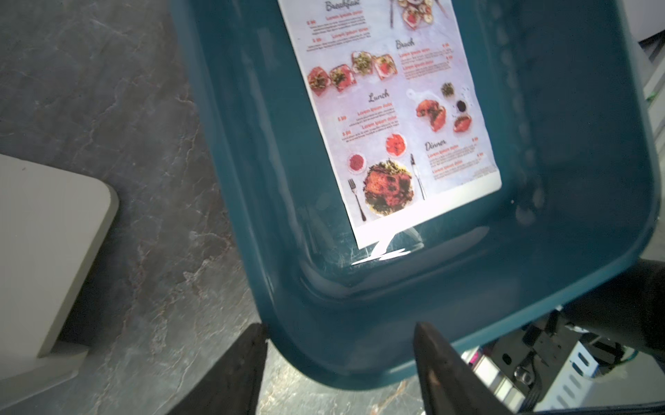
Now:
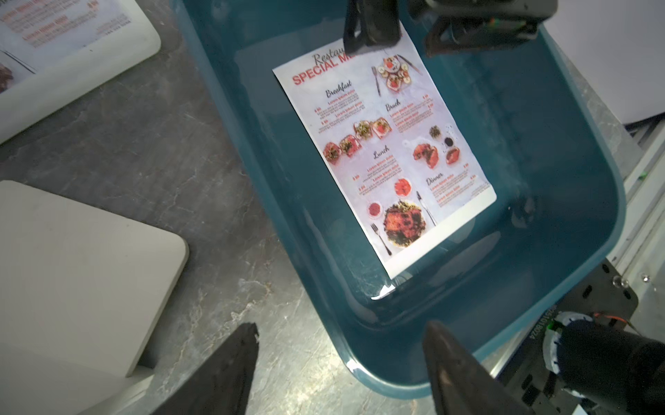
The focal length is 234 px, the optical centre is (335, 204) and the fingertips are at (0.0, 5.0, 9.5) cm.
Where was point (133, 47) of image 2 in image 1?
out of view
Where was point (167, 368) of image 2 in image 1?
[107, 343]
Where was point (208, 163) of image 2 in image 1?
[132, 86]
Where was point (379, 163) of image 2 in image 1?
[373, 108]
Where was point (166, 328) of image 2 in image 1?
[99, 296]
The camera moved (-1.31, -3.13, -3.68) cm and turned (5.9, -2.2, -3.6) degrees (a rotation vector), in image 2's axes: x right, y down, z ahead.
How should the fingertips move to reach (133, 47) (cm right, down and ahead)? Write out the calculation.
Match in image 1: out of view, so can't triangulate
Estimated depth ≈ 19.3 cm
Right of the camera ≈ -16.8 cm
Down from the camera ≈ -12.2 cm
From the fingertips = (right, down, depth) − fingertips = (-16.8, -12.2, 19.3) − (0.0, 5.0, 9.5) = (-16.8, -17.2, 9.8) cm
Is that point where the fingertips would close? no
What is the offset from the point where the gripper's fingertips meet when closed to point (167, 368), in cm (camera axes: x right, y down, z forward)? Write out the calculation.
Match in image 1: (107, 343)
Lens distortion: small
Without the rotation = (107, 343) rotated by (-5.9, 2.2, 3.6) degrees = (101, 356)
Disparity in x = 101 − 167 = -66 px
Pixels from centre = 101 − 335 = -234 px
Depth = (focal length × move right − pixels from centre × move ahead) ÷ disparity = (234 × (-1.31) − (-234) × (-3.68)) ÷ (-66) = (-306.54 − 861.12) ÷ (-66) = -1167.66 ÷ (-66) = 17.7 cm
Right of the camera ≈ -12.8 cm
Down from the camera ≈ 11.7 cm
From the fingertips = (right, down, depth) − fingertips = (-12.8, 11.7, 17.7) − (0.0, 5.0, 9.5) = (-12.8, 6.7, 8.2) cm
Is that point where the fingertips would close? no
